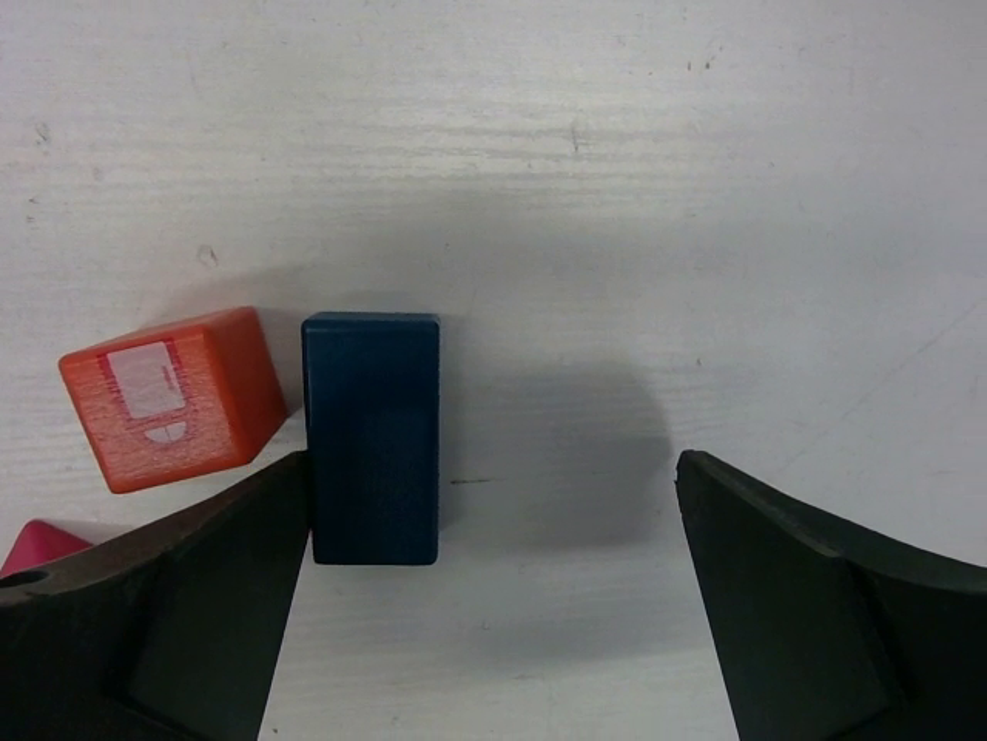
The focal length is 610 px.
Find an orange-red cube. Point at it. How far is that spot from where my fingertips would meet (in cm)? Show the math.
Where the fingertips would meet: at (500, 453), depth ≈ 14.9 cm
Orange-red cube: at (179, 400), depth ≈ 11.6 cm
Ahead = object depth − fingertip depth = 11.6 − 14.9 = -3.3 cm
Right of the fingertips ≈ -6.1 cm
Down from the fingertips ≈ -1.4 cm
Straight-line distance = √(ahead² + right² + down²) = √((-3.3)² + (-6.1)² + (-1.4)²) = 7.1 cm
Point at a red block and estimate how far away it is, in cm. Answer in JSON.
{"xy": [42, 544], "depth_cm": 14.5}
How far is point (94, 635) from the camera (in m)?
0.069
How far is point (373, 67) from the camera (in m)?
0.130
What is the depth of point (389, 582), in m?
0.161
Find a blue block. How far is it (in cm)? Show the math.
Location: (372, 363)
Edges: (370, 314), (370, 564)
Apparent span = 564 − 314 = 250 px
Actual span ≈ 5.8 cm
Depth = focal length × actual span / apparent span = 610 × 5.8 / 250 = 14.2 cm
